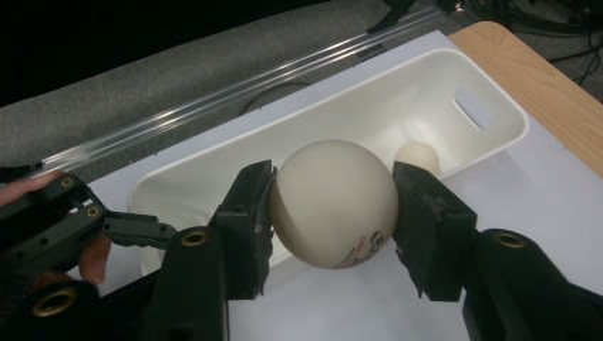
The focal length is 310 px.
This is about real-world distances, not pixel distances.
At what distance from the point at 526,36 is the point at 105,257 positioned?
155.2cm

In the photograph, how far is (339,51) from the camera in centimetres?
125.2

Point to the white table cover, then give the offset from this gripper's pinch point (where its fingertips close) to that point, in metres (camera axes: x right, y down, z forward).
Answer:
(562,213), offset (0.229, 0.031, 0.165)

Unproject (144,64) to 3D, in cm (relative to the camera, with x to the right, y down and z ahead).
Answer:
(-65.8, -45.1, 129.7)

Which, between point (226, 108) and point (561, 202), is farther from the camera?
point (226, 108)

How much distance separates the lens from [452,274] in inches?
2.97

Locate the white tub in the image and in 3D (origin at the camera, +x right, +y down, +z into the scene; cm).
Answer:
(491, 152), at (12.8, -1.2, 20.6)

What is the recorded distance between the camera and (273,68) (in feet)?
4.051

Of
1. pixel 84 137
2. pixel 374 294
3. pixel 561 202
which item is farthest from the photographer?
pixel 84 137

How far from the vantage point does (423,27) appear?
129.2cm

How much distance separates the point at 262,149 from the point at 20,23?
107.9 centimetres

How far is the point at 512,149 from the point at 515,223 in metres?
0.079

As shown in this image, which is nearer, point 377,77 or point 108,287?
point 377,77

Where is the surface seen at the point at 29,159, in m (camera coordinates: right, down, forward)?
(-1.009, -0.042, 1.140)

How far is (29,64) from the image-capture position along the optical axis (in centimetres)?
99.4

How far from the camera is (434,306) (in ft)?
0.825

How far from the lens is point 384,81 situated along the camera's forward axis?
24.9 cm

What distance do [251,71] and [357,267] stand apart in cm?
112.0

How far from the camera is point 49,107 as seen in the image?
1.232 m
